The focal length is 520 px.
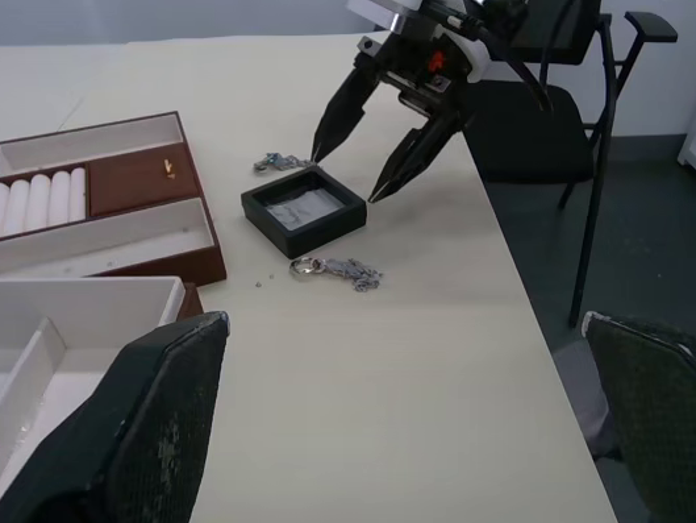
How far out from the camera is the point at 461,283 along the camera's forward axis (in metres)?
0.341

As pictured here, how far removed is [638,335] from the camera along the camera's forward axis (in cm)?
8.3

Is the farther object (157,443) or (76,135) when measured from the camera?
(76,135)

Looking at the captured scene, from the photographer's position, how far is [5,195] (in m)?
0.406

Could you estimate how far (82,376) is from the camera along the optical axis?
293 millimetres

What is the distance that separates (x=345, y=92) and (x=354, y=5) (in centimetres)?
6.9

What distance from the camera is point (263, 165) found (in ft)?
1.493

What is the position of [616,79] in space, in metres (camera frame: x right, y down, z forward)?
(0.596, -0.403, 1.144)

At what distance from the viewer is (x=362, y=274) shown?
34.6cm

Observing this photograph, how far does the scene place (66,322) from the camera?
0.921 feet

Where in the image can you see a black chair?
(520, 96)

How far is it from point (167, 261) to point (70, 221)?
10.2 cm

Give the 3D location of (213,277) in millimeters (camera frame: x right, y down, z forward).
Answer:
(-88, 11, 345)

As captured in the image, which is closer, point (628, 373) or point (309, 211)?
point (628, 373)

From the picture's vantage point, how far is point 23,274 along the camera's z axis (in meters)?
0.357

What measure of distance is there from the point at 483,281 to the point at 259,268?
15.3 cm

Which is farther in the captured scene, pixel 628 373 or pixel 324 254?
pixel 324 254

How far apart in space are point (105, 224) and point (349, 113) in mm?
188
